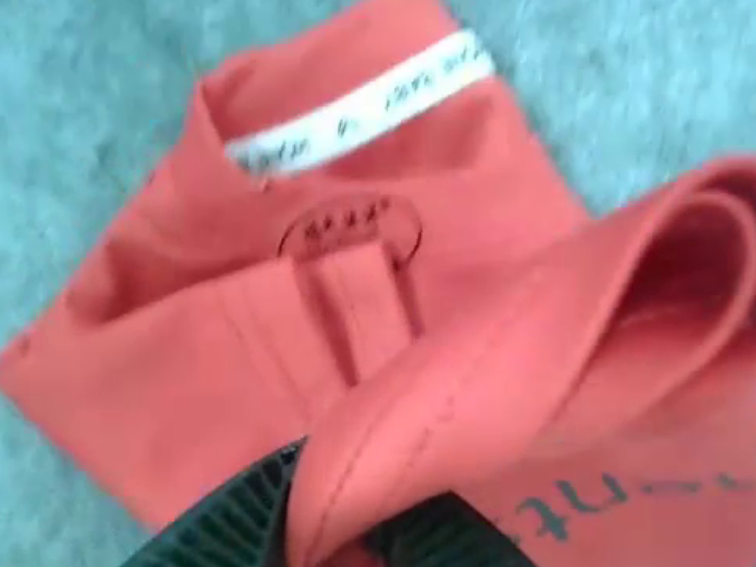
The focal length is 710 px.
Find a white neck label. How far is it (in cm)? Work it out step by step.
Location: (352, 102)
Edge pixels: (243, 169), (487, 51)
Size in the image = √((487 − 243)² + (169 − 51)²) = 271 px
Real size ≈ 6.5 cm
Distance = focal length × real size ÷ size in the image = 710 × 6.5 ÷ 271 = 17.0 cm
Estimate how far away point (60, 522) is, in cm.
18.9
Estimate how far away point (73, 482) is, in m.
0.187
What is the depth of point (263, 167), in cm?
17.0
